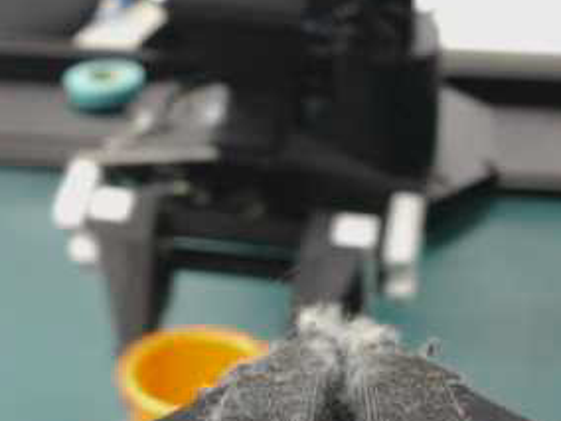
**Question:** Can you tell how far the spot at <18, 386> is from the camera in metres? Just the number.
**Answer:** 0.655

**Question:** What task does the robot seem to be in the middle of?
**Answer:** It seems to be working at a tabletop with a cup near its gripper, though the exact task isn't clear.

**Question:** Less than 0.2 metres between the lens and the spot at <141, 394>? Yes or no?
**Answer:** no

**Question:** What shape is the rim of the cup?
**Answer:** The cup's rim is round.

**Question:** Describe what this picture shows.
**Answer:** A blurry view of a teal surface with an orange cup, a black robotic device with two arm-like parts and white pieces, a turquoise ring-shaped object behind it, and worn grey gripper fingertips at the bottom edge.

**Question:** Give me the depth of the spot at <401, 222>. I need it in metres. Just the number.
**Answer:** 0.507

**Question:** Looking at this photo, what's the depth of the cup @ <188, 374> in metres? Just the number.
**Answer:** 0.487

